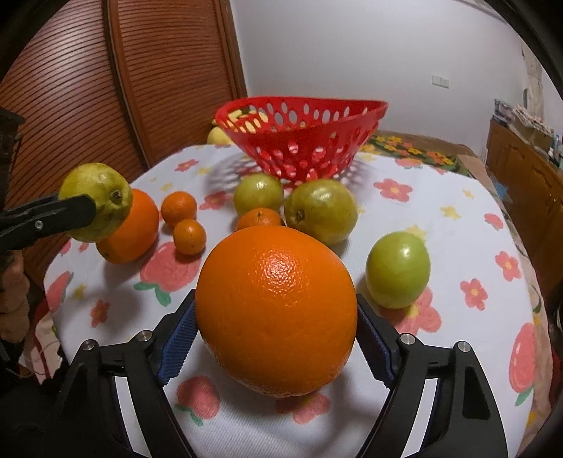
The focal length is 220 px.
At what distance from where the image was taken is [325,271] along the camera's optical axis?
8.7 cm

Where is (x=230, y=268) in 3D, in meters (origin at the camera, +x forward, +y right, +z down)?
(0.086, -0.018, 0.014)

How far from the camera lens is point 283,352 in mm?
70

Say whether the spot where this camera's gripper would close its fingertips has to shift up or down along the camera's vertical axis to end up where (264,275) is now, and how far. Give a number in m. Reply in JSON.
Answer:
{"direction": "up", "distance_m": 0.021}

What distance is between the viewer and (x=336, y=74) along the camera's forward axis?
1.522 m

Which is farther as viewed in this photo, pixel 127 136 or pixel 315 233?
pixel 127 136

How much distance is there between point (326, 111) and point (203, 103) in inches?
34.32

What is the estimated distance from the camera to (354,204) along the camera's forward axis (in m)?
0.167

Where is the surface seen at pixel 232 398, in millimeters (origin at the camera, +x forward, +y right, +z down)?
(109, -28, 108)

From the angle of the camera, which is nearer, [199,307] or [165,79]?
[199,307]

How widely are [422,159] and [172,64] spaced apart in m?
1.293

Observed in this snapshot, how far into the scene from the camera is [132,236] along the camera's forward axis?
18.2 cm

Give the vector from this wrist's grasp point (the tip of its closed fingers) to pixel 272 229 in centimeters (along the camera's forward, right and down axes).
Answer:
(-2.8, -0.3, -3.8)

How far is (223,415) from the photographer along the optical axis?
0.100 metres

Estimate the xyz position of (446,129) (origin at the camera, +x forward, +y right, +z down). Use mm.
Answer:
(1370, 1586, -961)

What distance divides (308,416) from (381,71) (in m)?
2.149

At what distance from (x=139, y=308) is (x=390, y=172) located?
0.361 meters

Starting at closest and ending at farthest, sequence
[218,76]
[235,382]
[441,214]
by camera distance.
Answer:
[235,382] → [441,214] → [218,76]

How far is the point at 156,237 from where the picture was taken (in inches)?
9.46

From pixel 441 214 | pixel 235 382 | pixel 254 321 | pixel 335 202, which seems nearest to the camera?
pixel 254 321

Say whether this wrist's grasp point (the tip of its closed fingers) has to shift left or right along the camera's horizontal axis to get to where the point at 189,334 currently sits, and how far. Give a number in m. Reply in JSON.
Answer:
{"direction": "left", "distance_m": 0.041}

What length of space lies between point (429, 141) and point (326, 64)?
1.190 m

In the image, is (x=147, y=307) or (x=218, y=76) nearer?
(x=147, y=307)

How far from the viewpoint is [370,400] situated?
0.096 m

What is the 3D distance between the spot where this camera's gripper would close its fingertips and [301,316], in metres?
0.056

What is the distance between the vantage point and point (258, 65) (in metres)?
1.722

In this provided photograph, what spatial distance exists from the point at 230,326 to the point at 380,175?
0.953 feet
